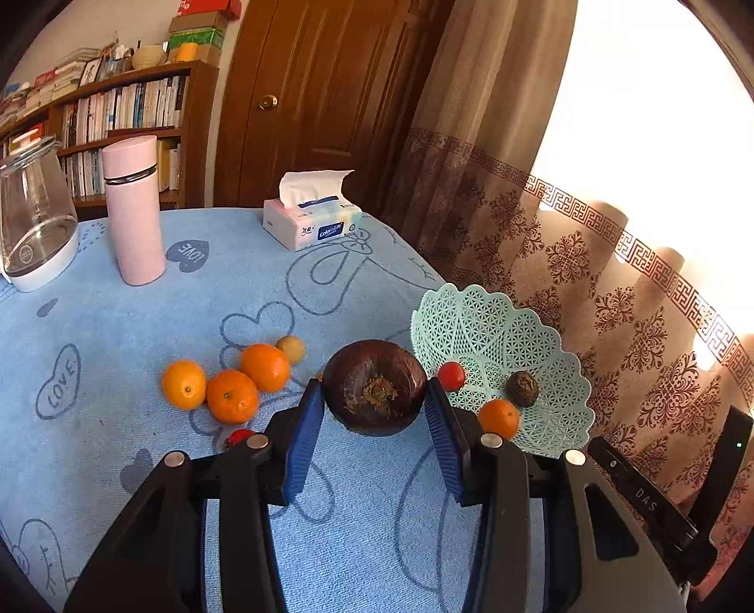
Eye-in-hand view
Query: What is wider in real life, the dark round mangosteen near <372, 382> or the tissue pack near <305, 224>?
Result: the tissue pack
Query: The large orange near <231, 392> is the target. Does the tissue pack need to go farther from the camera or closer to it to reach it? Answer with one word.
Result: closer
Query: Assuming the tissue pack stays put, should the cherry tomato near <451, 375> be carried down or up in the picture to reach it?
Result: up
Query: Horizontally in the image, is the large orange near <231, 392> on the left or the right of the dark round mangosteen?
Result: left
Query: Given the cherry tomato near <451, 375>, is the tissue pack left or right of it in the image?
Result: left
